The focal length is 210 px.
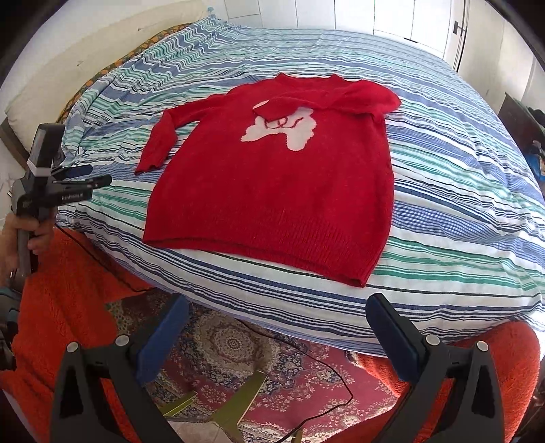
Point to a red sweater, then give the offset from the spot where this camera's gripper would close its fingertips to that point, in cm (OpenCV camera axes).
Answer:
(327,99), offset (9.9, -29.6, 20.6)

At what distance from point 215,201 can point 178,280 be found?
4.22 inches

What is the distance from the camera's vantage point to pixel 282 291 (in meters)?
0.196

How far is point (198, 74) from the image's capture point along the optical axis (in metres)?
0.563

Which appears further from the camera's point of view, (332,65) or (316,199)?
(332,65)

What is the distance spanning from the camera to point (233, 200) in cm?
24.5

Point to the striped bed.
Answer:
[460,177]

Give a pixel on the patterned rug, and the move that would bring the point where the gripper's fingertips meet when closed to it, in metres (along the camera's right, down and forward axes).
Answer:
(238,354), offset (-0.117, 0.346, 0.454)

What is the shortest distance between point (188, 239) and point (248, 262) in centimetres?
8.3

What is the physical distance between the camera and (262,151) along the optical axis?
28.1 centimetres

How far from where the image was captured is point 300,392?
1.668ft

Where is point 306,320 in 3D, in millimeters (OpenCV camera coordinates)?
(30, 84, 192)

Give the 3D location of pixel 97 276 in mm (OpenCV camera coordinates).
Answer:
(-343, 82, 292)

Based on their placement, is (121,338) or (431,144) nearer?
(121,338)

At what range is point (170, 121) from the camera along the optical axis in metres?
0.377

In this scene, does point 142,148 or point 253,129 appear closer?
point 253,129

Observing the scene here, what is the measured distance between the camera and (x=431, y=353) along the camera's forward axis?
54 mm

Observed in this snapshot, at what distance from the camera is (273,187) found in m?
0.245

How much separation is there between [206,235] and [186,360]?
60.1 centimetres

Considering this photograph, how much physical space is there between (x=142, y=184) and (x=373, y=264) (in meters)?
0.351
